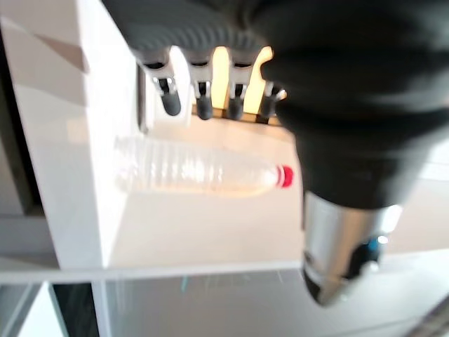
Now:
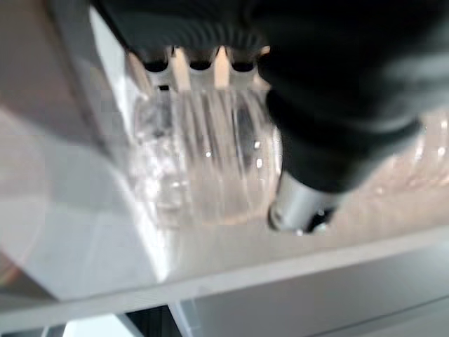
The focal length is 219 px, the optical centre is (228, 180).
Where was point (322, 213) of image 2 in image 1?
on the gripper
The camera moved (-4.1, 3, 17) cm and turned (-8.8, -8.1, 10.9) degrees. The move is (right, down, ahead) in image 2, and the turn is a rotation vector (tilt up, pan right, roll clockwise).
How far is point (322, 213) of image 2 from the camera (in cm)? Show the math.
Match in image 1: it moves with the camera, so can't triangulate
Depth by eye ~ 8.3 cm
